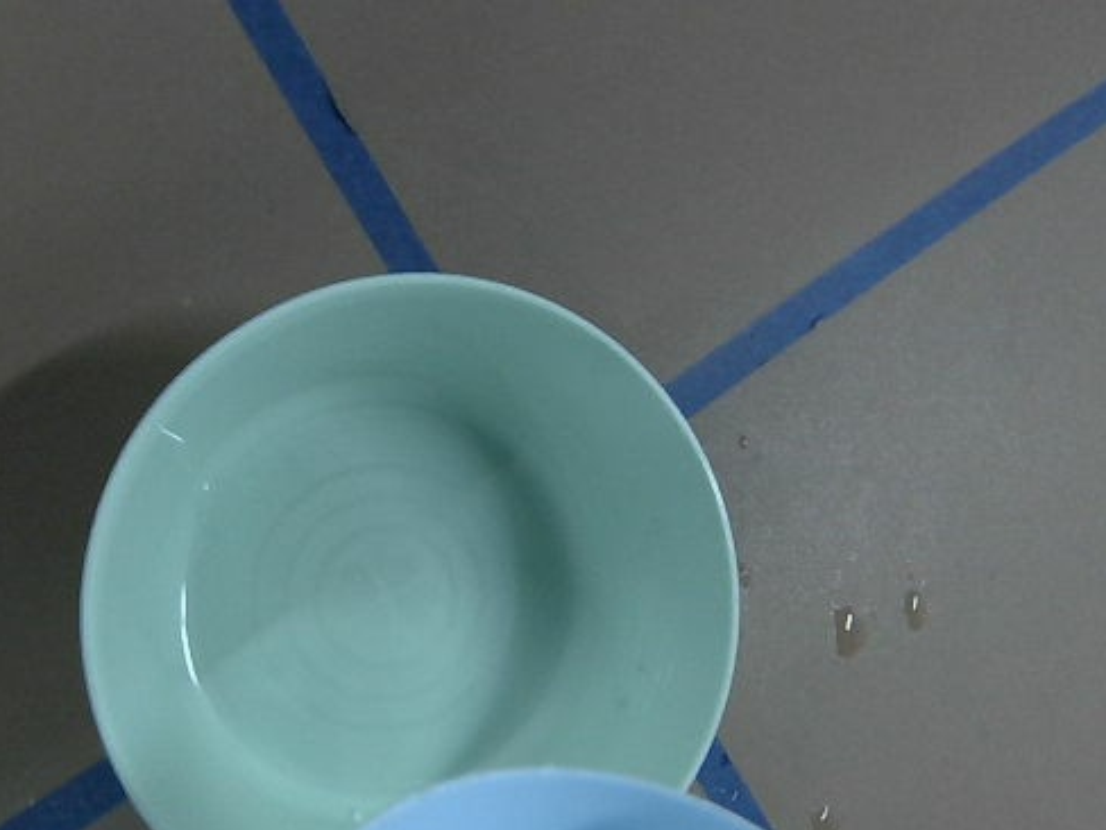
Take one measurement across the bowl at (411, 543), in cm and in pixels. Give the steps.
True span ≈ 11.7 cm
Opposite edges: (86, 676), (707, 468)
Span in the image = √((707 − 86)² + (676 − 468)²) = 655 px
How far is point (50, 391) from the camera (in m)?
0.208
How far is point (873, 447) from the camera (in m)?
0.260
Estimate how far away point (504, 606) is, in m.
0.227
